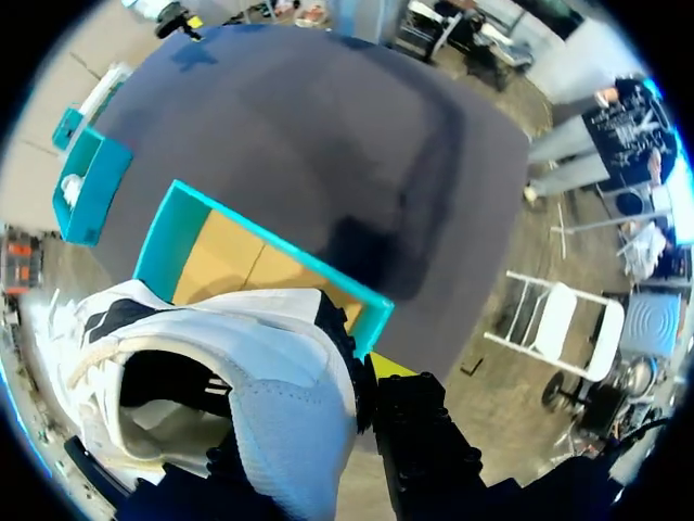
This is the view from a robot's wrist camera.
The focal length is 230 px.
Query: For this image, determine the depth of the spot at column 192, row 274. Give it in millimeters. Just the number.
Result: 390
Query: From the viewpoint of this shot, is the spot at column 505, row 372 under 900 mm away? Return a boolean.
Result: false
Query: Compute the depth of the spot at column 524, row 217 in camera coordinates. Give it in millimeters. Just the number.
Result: 1261
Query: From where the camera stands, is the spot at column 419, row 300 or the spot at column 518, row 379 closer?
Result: spot at column 419, row 300
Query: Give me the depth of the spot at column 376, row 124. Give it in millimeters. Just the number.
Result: 424
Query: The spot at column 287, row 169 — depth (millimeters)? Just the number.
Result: 412
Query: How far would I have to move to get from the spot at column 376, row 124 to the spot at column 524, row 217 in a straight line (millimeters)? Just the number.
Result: 1488
